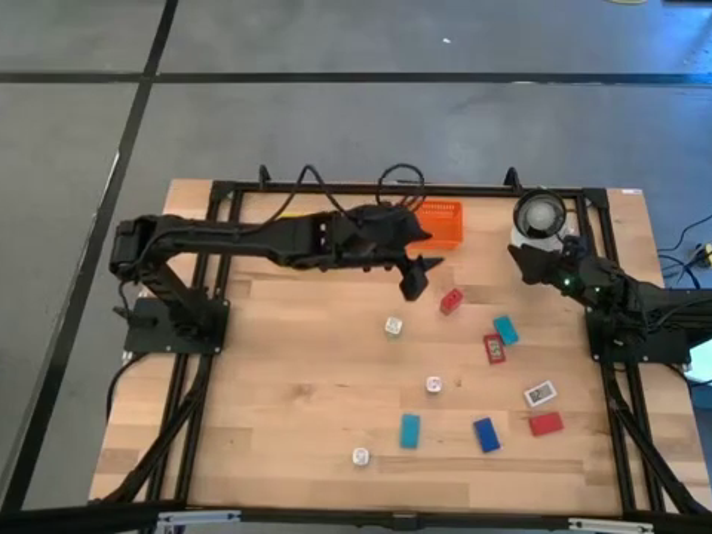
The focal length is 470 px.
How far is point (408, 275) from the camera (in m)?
0.744
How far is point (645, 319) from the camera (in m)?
0.865
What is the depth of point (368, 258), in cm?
74.0
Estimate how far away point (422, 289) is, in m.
0.741
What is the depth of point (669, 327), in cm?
88.7
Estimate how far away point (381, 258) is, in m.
0.753
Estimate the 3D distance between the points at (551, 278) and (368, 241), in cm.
44.1
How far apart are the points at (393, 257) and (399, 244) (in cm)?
3.4
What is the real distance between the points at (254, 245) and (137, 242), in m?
0.175
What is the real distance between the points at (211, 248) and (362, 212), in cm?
21.9
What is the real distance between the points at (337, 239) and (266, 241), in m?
0.102
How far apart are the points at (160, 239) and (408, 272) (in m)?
0.357
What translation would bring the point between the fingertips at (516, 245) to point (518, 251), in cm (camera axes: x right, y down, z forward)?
-0.9, 1.4, -4.9
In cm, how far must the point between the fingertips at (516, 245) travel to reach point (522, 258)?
6.4
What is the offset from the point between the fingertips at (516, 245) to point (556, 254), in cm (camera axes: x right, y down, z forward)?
8.4, 1.9, -0.3
